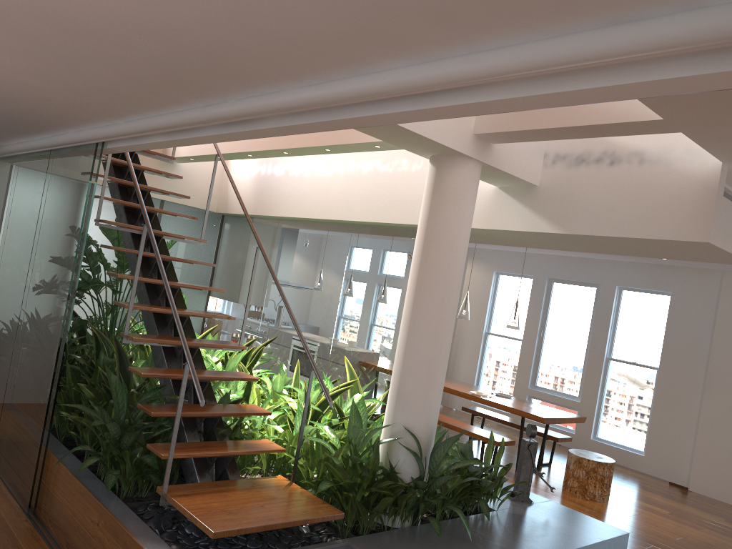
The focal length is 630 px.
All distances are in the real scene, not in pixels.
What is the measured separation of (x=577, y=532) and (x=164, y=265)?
10.9ft

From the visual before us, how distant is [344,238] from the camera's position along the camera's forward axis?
5.88 m

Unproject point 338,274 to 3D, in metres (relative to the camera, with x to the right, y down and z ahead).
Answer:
(-0.25, 0.00, 5.87)

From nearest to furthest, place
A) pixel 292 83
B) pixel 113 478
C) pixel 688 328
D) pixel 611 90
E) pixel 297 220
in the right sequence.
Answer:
pixel 611 90
pixel 292 83
pixel 113 478
pixel 297 220
pixel 688 328

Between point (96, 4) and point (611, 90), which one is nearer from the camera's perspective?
point (611, 90)

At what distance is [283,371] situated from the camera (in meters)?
5.86

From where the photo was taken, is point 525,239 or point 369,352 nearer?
point 525,239

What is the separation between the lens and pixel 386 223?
5.32m

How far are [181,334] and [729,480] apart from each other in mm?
6821

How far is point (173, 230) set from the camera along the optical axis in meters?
7.18

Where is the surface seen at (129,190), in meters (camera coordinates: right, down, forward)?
(-1.82, -0.65, 4.87)

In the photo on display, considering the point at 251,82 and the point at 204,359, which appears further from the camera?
the point at 204,359

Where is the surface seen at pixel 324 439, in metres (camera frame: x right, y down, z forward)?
(-0.29, 1.15, 4.44)

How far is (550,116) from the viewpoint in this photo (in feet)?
11.0

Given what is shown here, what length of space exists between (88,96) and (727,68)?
262 centimetres

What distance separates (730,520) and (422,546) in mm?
4728

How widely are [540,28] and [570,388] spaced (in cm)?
831

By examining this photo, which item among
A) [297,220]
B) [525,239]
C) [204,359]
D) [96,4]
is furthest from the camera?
[297,220]

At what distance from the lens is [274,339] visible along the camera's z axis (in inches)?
242

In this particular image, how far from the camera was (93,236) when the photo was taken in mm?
6599

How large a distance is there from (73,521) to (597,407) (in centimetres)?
708

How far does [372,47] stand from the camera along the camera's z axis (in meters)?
1.72

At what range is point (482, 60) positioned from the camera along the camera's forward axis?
1.57 metres
